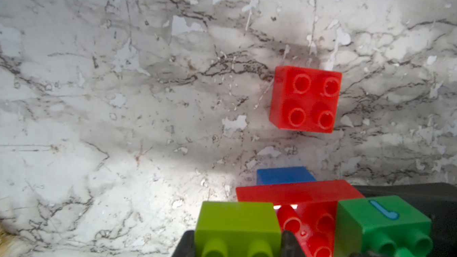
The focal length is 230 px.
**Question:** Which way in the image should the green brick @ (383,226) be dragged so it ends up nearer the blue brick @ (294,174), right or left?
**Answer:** Left

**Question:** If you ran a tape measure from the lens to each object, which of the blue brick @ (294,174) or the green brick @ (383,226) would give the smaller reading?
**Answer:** The green brick

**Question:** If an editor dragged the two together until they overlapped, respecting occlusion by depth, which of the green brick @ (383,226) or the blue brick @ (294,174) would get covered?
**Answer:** The blue brick

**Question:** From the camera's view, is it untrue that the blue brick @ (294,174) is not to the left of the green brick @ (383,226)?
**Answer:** Yes

